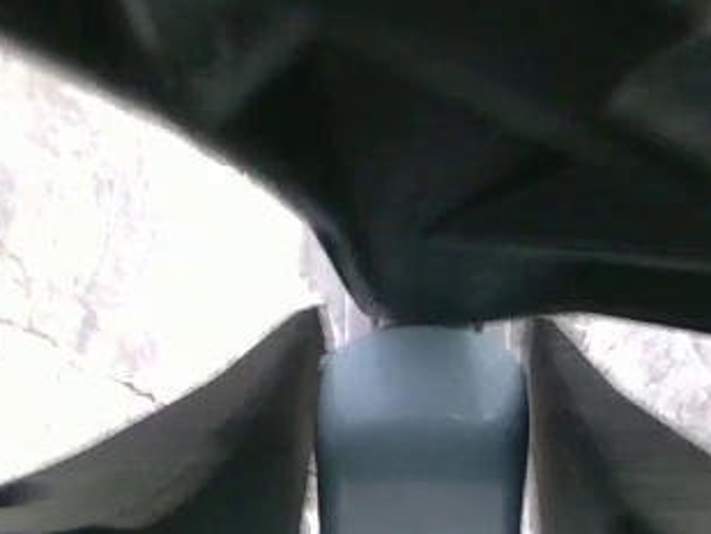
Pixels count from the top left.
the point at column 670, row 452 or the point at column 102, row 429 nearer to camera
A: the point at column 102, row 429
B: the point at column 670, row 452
B
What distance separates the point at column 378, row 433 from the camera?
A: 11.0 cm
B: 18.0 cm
A
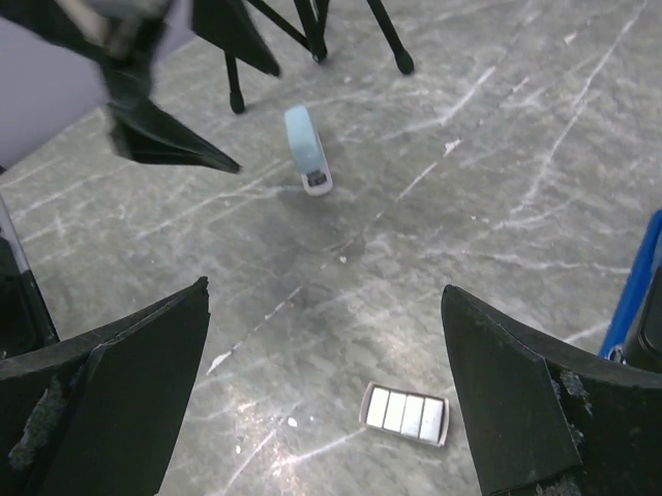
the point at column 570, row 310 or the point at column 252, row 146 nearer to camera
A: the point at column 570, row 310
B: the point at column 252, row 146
A
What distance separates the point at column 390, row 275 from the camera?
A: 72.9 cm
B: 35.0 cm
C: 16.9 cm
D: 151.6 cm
B
